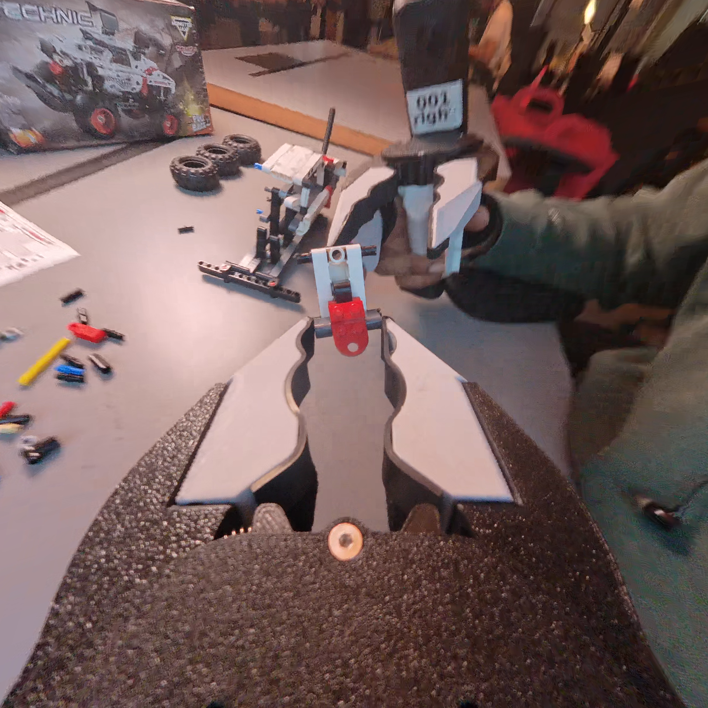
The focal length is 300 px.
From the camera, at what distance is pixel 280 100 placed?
1.909 ft

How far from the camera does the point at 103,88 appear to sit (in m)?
0.373

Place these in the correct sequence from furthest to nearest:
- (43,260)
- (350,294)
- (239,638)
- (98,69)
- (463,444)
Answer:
1. (98,69)
2. (43,260)
3. (350,294)
4. (463,444)
5. (239,638)

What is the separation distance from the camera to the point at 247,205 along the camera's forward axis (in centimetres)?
38.2

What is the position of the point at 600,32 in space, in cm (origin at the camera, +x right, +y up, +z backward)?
(293.5, 383.7, -354.2)

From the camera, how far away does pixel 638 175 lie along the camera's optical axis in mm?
757

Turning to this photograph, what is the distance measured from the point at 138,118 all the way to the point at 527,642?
0.616 m

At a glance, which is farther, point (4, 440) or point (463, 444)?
point (4, 440)

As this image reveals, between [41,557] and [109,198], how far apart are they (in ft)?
1.173

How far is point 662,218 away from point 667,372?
0.194m

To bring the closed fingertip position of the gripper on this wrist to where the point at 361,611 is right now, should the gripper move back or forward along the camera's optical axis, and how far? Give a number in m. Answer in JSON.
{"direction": "back", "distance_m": 0.109}

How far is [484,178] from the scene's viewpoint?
0.171 metres

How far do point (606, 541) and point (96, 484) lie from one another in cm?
30.1

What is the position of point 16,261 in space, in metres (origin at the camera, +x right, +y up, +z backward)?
(-0.286, 0.078, -0.251)

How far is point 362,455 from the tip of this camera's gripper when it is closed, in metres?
0.099

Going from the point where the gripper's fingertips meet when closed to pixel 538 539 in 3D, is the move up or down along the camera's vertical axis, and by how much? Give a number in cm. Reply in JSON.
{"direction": "down", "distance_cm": 5.0}

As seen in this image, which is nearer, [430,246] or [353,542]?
[353,542]

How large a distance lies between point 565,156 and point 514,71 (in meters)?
2.988

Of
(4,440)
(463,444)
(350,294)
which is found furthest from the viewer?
(4,440)

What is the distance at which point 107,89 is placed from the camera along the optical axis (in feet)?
1.231

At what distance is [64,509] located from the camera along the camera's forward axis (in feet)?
0.519

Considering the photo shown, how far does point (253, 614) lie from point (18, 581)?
18.4 centimetres

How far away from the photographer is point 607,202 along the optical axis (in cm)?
31.8

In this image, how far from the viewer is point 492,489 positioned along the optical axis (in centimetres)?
6.5

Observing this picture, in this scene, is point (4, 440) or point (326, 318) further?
point (4, 440)

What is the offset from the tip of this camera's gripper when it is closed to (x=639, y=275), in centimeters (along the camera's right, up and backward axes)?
(29.5, 6.6, -15.3)

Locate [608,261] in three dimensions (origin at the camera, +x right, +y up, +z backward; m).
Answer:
(0.266, 0.096, -0.311)
